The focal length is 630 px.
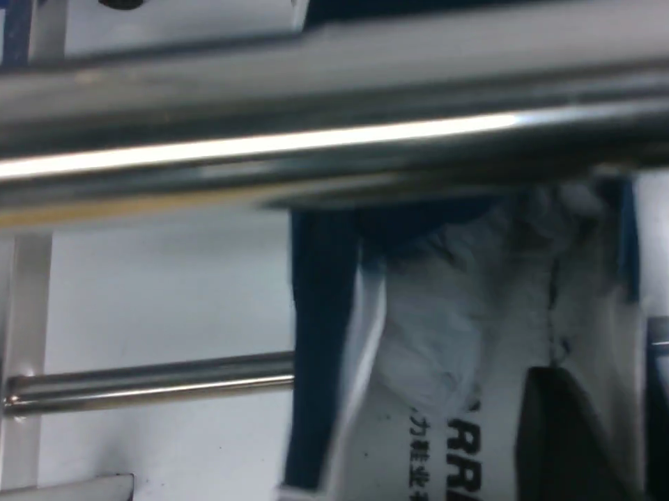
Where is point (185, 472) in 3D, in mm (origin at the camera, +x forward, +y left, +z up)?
(241, 56, -84)

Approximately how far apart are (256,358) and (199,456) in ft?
0.302

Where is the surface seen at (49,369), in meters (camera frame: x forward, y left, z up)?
(0.258, 0.112, -0.047)

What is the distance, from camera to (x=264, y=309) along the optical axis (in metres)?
0.254

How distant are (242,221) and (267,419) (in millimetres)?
81

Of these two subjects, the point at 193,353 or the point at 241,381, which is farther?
the point at 193,353

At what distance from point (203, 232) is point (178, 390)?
0.357 ft

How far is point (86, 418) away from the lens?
0.825 ft

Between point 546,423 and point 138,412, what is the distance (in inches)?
7.58

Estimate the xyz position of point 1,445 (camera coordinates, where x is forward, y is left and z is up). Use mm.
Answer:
(162, 82, -49)

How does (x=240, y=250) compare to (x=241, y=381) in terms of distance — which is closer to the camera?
(x=241, y=381)

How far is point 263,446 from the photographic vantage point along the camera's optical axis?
0.240 meters

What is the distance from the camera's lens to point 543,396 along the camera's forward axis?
0.328 ft

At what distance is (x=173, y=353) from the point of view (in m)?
0.254

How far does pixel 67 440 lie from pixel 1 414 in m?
0.093

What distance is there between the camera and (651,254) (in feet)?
0.775

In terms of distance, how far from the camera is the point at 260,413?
0.798ft

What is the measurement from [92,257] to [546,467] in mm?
225

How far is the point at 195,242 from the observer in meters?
0.265

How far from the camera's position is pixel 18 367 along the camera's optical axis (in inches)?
6.76
